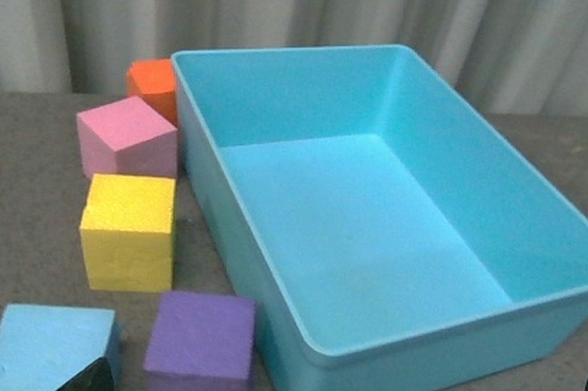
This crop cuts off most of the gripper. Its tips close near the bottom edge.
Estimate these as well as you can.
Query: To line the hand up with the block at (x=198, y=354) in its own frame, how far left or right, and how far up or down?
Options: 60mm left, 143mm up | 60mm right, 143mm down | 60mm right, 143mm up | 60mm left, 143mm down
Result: 60mm left, 143mm down
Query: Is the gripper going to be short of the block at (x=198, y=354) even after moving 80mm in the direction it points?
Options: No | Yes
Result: Yes
